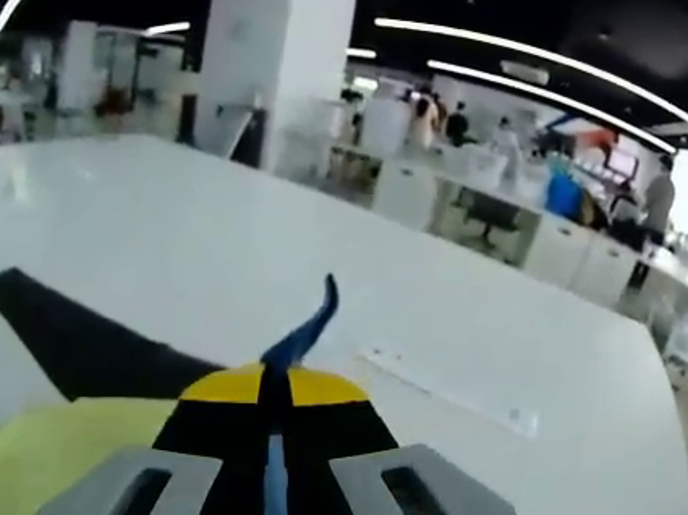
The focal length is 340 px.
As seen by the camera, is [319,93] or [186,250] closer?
[186,250]

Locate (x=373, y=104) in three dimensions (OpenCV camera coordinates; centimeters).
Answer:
(24.5, -109.9, 232.7)

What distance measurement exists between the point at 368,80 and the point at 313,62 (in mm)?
5177

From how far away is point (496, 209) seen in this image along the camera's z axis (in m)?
3.146

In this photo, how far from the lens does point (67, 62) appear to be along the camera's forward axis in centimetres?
390.7

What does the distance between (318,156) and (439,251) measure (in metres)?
2.666

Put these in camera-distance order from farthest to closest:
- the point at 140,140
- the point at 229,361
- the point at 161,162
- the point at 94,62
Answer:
the point at 94,62
the point at 140,140
the point at 161,162
the point at 229,361

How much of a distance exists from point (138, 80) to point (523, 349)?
300.65 inches

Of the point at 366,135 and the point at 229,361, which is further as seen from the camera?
the point at 366,135

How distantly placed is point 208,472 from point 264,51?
305.6 cm

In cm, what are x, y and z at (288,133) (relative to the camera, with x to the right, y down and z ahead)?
(-46.8, -109.5, 287.0)

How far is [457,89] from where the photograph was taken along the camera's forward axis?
7.397 meters

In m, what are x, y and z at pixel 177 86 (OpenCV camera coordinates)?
(-3.497, -3.673, 6.080)

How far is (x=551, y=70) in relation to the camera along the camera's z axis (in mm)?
4683

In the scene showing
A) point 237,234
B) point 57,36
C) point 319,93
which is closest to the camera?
point 237,234

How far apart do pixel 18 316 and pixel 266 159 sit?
267.7cm

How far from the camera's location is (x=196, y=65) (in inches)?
111.56

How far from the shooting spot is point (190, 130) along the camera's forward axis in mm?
3134

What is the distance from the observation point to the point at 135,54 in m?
5.089

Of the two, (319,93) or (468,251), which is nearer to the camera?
(468,251)

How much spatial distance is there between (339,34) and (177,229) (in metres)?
3.107

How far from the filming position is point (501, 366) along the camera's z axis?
1.666ft

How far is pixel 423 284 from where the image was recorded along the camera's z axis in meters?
0.716
